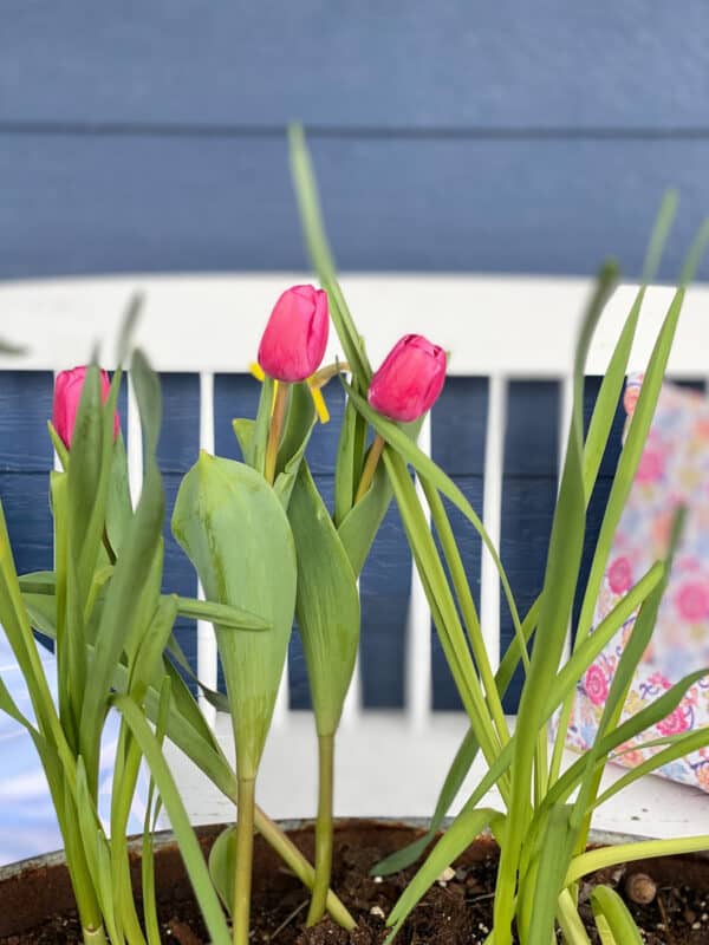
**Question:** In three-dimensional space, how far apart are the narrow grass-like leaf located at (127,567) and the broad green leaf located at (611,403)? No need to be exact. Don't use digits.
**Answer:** Twenty-six centimetres

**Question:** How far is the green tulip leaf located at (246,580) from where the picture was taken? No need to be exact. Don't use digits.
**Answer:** Seventy-seven centimetres

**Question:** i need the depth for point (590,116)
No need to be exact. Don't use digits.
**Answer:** Two hundred twelve centimetres

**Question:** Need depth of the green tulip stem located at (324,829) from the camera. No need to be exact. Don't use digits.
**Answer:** Eighty-eight centimetres

